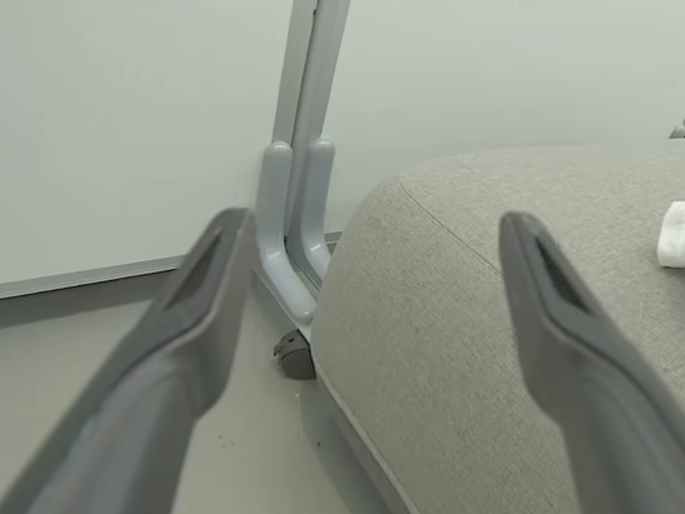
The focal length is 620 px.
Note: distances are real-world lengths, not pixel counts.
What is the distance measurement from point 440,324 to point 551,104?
718 mm

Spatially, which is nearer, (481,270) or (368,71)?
(481,270)

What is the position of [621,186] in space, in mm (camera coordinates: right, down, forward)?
(262, -65, 562)

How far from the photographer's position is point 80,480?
0.07 metres

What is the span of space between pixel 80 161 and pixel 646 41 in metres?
1.00

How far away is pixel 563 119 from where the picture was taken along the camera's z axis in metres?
1.09

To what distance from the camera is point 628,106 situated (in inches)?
46.44

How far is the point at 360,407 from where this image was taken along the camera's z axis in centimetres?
57.5

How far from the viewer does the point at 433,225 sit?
1.685 ft

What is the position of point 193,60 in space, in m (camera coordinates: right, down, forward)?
(-0.165, -0.219, 0.670)

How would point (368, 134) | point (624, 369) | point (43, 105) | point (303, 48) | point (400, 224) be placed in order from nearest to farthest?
1. point (624, 369)
2. point (400, 224)
3. point (43, 105)
4. point (303, 48)
5. point (368, 134)

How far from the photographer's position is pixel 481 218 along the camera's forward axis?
0.50 metres

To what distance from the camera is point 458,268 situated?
48.1 centimetres

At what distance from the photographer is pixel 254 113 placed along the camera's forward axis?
2.463 ft

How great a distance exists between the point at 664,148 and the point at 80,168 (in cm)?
67.3

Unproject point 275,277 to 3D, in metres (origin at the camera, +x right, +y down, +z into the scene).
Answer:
(-0.088, 0.026, 0.835)

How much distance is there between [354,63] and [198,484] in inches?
20.85

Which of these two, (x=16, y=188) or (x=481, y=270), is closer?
(x=481, y=270)

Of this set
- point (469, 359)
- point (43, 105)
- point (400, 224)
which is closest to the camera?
point (469, 359)

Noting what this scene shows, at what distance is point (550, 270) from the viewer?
8.8 cm

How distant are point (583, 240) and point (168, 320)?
1.461 ft

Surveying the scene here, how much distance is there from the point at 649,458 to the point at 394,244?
1.550 feet
